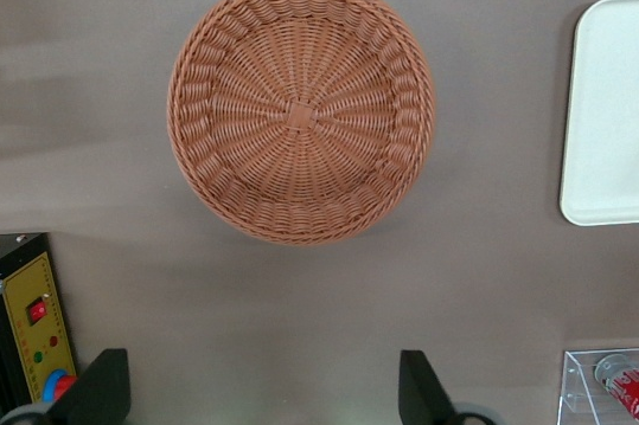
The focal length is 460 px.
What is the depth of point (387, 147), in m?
0.54
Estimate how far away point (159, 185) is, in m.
0.59
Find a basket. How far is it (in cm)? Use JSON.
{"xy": [302, 103], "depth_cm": 54.0}
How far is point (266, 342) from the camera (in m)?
0.65
